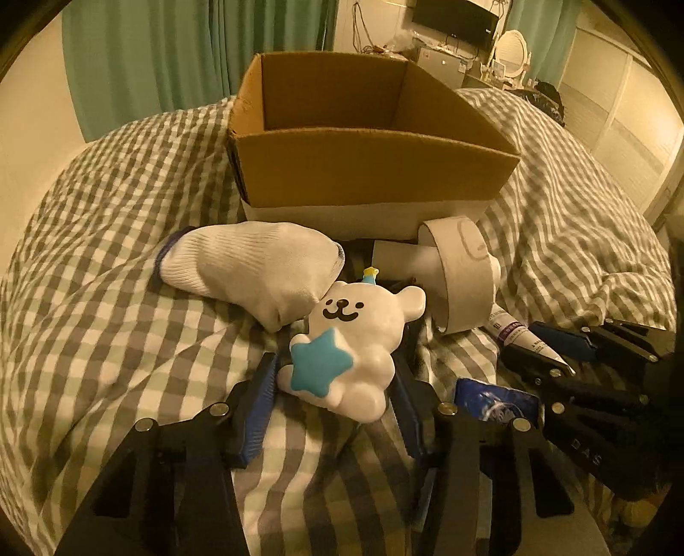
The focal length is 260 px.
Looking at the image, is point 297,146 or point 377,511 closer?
point 377,511

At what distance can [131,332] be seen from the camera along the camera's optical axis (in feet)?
0.324

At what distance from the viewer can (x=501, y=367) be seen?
0.139 m

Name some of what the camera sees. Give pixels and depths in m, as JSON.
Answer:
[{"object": "white sock", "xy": [252, 265], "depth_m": 0.126}, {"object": "white bear toy", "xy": [355, 342], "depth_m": 0.101}, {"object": "open cardboard box", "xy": [368, 167], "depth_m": 0.130}]

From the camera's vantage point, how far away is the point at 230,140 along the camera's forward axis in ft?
0.358

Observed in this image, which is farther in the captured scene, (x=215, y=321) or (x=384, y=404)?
(x=215, y=321)

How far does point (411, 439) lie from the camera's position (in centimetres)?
7.4

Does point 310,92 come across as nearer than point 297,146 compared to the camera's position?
No

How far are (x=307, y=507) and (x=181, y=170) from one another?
30.0cm

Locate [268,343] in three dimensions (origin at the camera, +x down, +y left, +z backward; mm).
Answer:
(29, 36, -146)

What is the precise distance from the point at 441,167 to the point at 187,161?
0.839 ft

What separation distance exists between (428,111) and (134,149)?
0.370 m

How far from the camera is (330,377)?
0.307 feet

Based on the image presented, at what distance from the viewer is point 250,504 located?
6.9 centimetres

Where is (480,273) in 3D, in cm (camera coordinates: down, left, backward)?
(-1.1, -8.3, -12.9)

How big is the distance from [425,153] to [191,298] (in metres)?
0.154

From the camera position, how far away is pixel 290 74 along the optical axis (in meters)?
0.223

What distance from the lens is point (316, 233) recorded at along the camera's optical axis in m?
0.139
